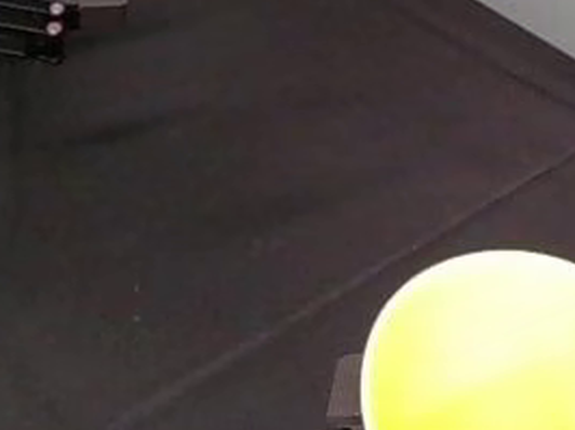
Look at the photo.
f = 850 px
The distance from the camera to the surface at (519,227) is 15.6 inches.
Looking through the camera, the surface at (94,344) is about 14.0 inches away.
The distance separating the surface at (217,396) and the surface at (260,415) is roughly 0.7 inches.
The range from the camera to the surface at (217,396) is 13.2 inches.
